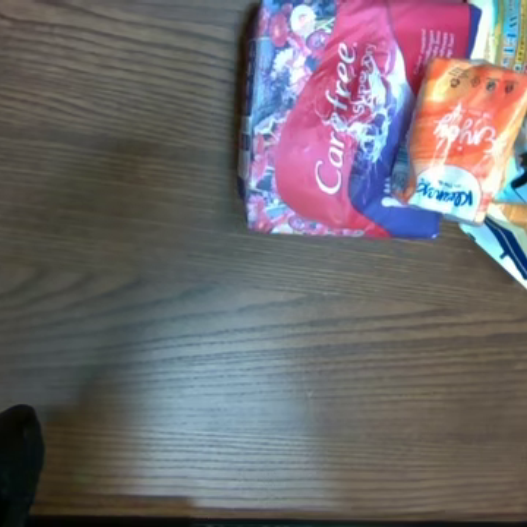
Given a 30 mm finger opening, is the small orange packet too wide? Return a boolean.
True

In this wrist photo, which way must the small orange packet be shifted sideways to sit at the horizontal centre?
left

